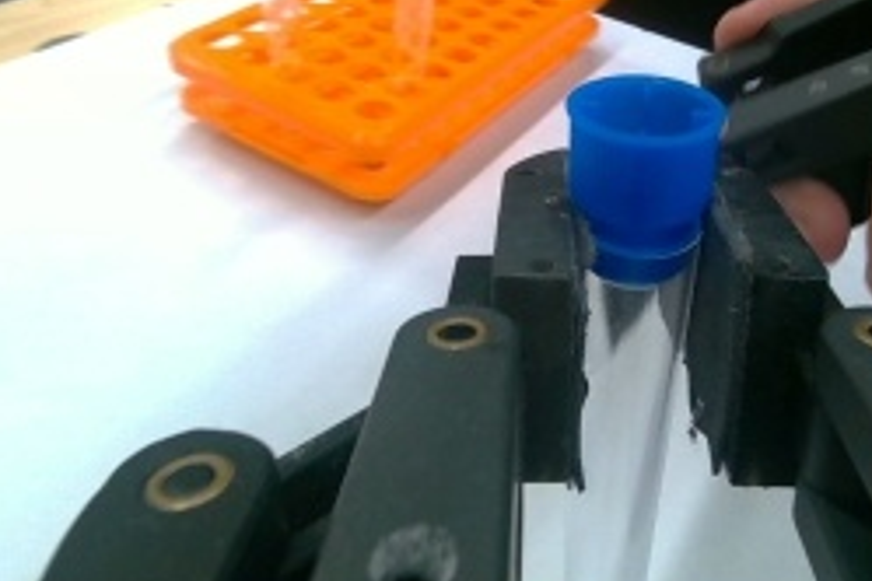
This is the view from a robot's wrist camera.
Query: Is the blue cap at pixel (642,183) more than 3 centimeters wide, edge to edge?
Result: No
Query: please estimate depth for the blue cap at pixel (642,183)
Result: About 9.0 centimeters
